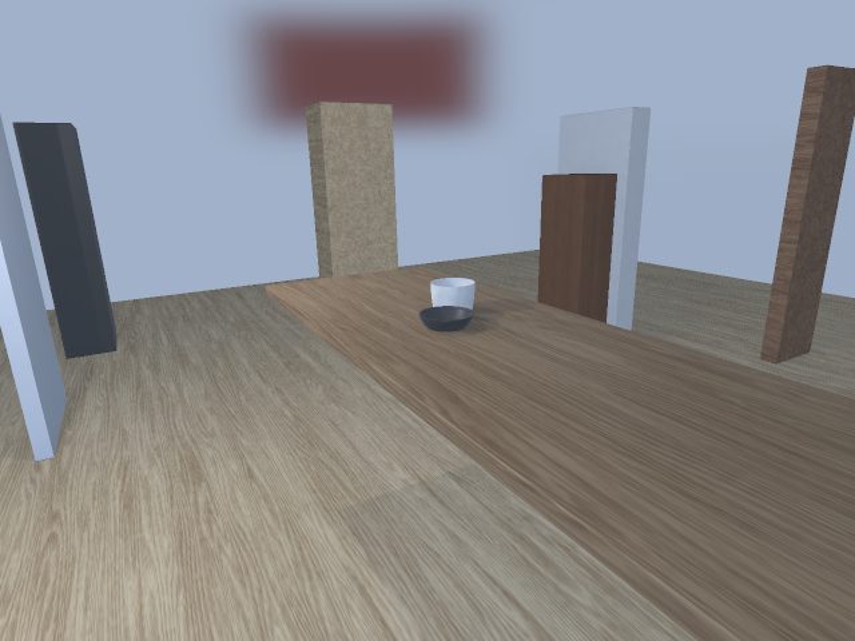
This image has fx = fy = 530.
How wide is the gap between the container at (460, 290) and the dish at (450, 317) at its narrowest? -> 12 mm
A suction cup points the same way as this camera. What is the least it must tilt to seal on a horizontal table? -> 74°
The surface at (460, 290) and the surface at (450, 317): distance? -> 67 mm
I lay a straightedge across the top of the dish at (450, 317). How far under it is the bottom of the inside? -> 26 mm
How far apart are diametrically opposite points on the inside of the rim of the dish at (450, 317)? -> 118 mm
